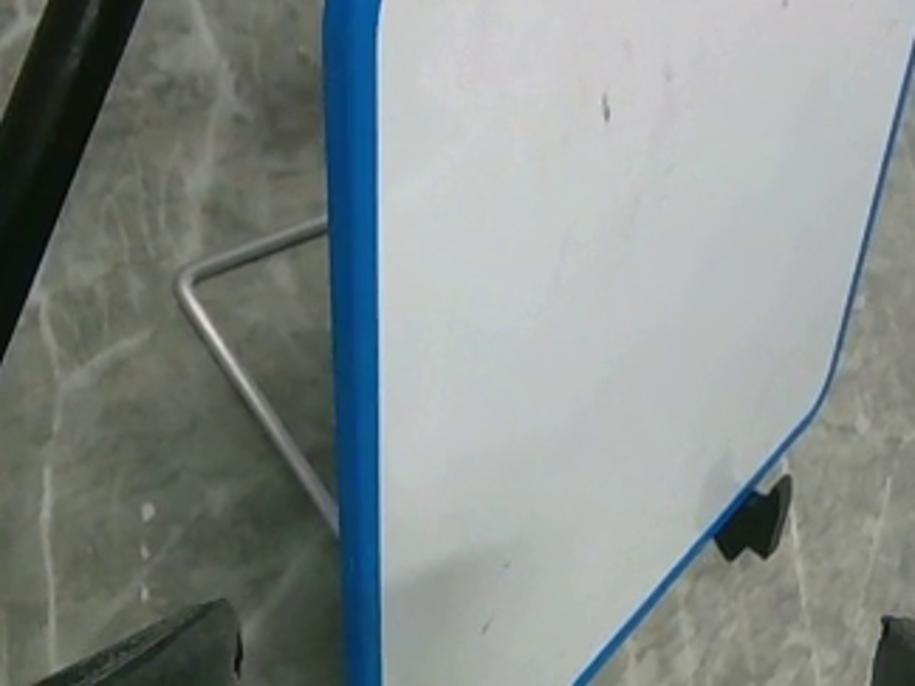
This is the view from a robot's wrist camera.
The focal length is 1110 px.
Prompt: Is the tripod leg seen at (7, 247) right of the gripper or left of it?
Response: left

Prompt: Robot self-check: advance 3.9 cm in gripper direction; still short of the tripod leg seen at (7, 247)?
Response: yes

